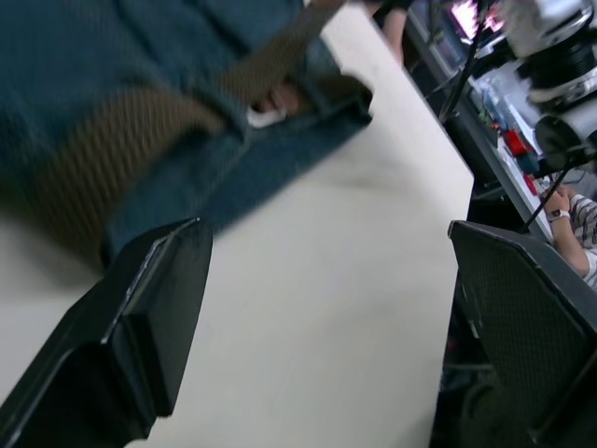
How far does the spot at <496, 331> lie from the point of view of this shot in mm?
78
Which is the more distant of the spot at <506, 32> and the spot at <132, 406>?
spot at <506, 32>
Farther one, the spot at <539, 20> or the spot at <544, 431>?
spot at <539, 20>
